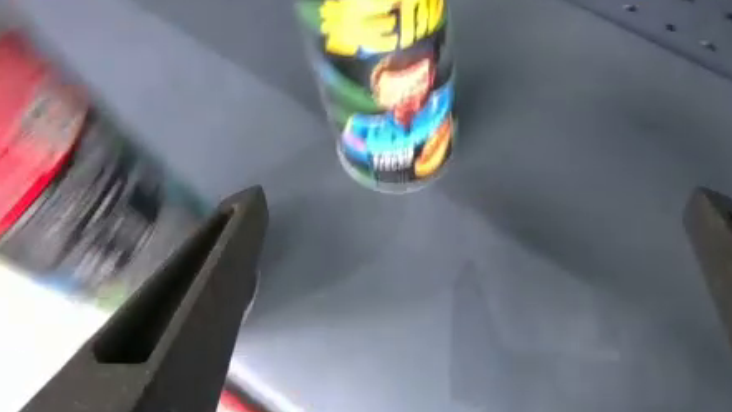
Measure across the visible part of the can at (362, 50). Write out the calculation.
Actual size ≈ 5.3 cm
Opposite edges: (312, 66), (447, 25)
Apparent size = √((447 − 312)² + (66 − 25)²) = 141 px
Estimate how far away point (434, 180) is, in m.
0.299
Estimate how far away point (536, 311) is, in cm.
27.1
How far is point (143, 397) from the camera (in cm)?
7.0
